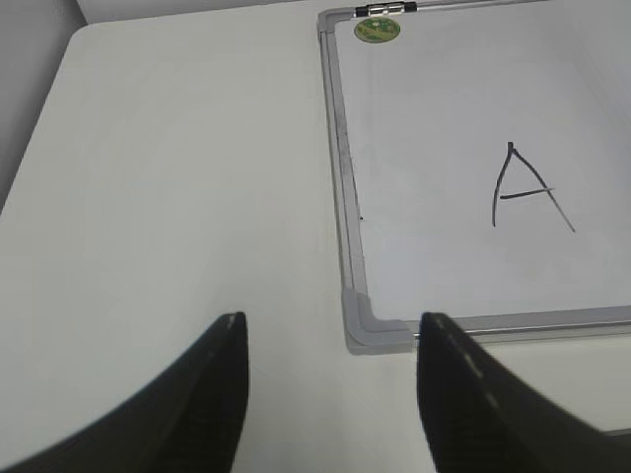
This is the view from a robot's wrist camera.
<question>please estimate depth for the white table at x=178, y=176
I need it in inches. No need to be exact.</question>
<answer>18 inches.</answer>
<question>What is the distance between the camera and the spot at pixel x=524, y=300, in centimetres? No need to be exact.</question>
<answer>Somewhere near 36 centimetres.</answer>
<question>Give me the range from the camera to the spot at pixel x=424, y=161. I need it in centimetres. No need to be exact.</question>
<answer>Approximately 45 centimetres.</answer>
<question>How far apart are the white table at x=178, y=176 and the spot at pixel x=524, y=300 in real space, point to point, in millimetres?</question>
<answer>My estimate is 317 millimetres.</answer>
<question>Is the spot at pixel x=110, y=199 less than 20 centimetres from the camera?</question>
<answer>no</answer>
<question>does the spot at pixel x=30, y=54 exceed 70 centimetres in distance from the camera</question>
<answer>no</answer>
